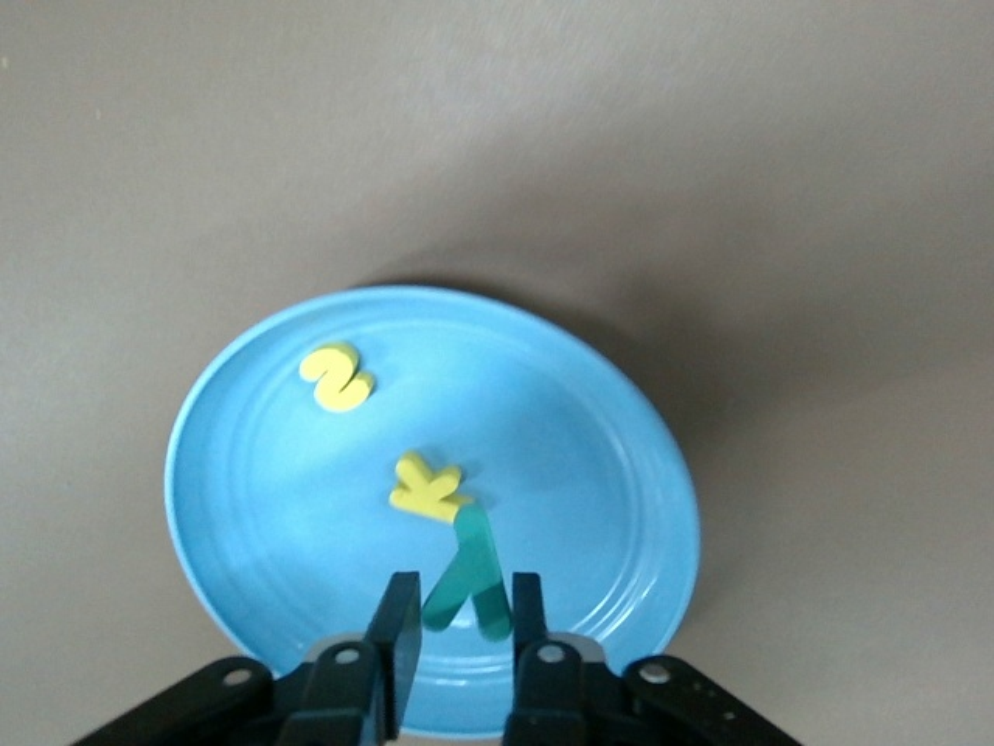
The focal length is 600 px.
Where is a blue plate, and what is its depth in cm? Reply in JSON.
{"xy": [291, 540], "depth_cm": 24.6}
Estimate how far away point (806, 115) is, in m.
0.179
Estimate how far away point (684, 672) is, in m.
0.110
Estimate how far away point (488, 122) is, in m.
0.188
